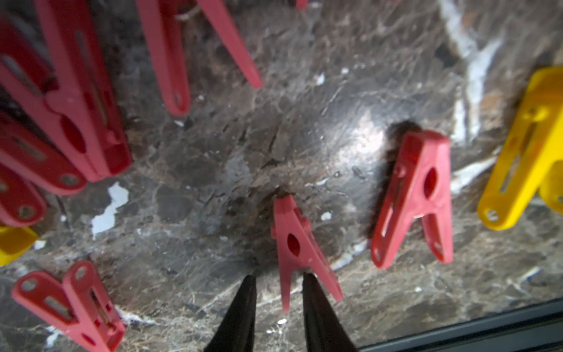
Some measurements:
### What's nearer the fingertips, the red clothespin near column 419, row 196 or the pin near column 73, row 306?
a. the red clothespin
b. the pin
a

